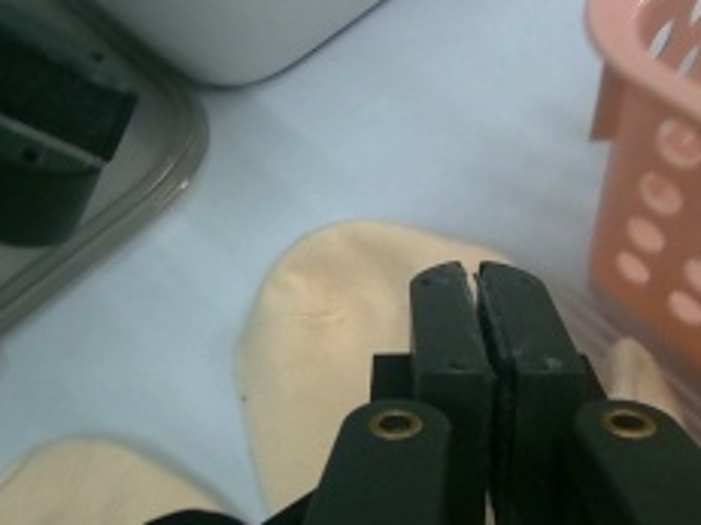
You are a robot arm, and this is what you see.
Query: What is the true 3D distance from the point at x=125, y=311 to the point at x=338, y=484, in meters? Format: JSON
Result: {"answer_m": 0.147}
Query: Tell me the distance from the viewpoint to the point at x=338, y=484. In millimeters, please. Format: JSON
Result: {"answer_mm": 61}
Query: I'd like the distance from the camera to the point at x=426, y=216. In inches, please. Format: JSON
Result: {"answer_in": 7.6}
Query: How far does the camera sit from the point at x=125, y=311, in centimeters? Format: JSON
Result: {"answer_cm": 19.4}
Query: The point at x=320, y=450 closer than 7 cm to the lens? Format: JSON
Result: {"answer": false}
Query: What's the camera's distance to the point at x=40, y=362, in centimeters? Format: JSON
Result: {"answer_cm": 18.9}
